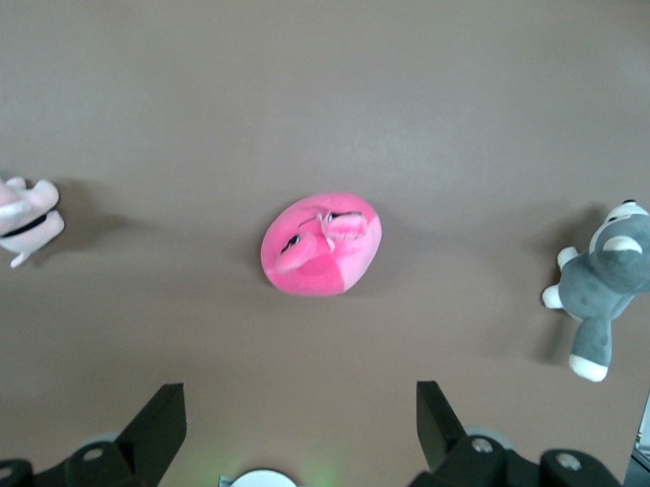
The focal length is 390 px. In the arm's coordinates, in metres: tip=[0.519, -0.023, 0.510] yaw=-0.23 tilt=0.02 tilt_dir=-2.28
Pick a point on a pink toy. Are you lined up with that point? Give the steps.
Pink toy: pixel (319, 248)
Spot straight below the gripper: (319, 253)
Offset right in the picture ~ 0.000 m
Offset up in the picture ~ 0.006 m
Picture right, in the arm's axes = (cos(yaw), sin(yaw)) = (cos(-0.23), sin(-0.23)) = (0.974, -0.228)
Picture up, in the arm's axes = (-sin(yaw), cos(yaw)) = (0.228, 0.974)
Move = offset right * picture right + offset up * picture up = 0.000 * (0.974, -0.228) + 0.006 * (0.228, 0.974) = (0.001, 0.006) m
Target = tip + move = (0.519, -0.023) + (0.001, 0.006) = (0.520, -0.017) m
Distance to move = sqrt(0.001**2 + 0.006**2) = 0.006 m
Lined up (within 0.02 m)? 0.006 < 0.02, so yes
